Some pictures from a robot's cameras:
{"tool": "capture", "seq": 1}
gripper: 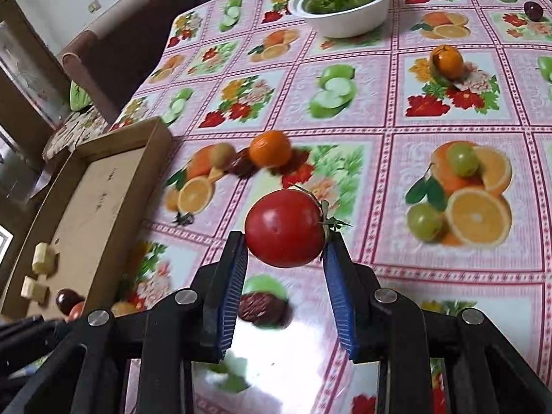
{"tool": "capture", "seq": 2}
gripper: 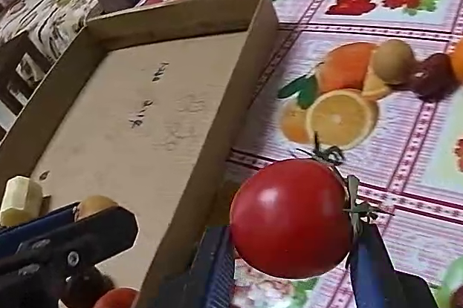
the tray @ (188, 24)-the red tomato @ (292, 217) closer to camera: The red tomato.
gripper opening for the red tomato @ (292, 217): 3.2 centimeters.
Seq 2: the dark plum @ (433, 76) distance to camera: 24.8 centimeters.
